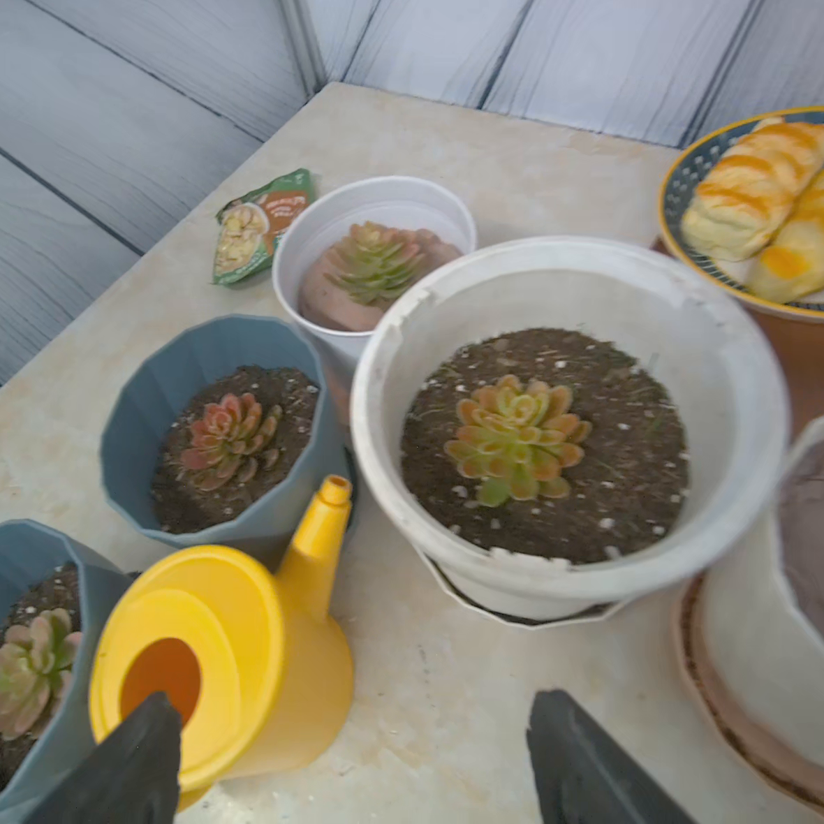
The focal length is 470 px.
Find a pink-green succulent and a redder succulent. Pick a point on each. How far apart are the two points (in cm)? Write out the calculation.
Pink-green succulent: pixel (20, 700), depth ≈ 25.0 cm
Redder succulent: pixel (230, 450), depth ≈ 27.1 cm
Difference in the image plane ≈ 16.2 cm
Depth difference = 27.1 − 25.0 = 2.1 cm
Distance = √(difference in the image plane² + depth difference²) = √(16.2² + 2.1²) = 16.3 cm
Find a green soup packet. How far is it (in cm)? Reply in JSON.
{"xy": [258, 217], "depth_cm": 53.0}
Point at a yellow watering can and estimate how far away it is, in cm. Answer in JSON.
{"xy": [225, 636], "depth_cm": 20.0}
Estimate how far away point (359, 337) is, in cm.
27.2
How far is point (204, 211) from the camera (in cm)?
60.3
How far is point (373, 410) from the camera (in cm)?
21.3
